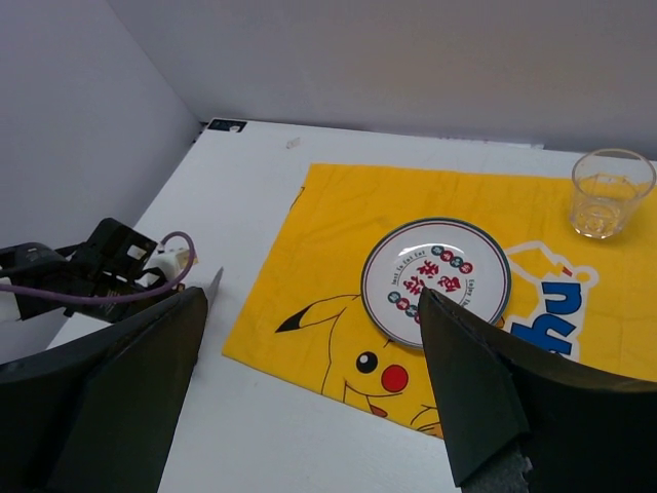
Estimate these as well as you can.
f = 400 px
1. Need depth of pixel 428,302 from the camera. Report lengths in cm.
about 13.9 cm
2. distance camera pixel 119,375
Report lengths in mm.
about 88 mm
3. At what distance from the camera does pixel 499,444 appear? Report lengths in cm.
about 8.1 cm
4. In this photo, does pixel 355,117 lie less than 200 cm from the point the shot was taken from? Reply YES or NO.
YES
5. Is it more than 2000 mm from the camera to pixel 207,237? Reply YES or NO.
NO
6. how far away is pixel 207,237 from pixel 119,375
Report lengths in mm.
about 699 mm
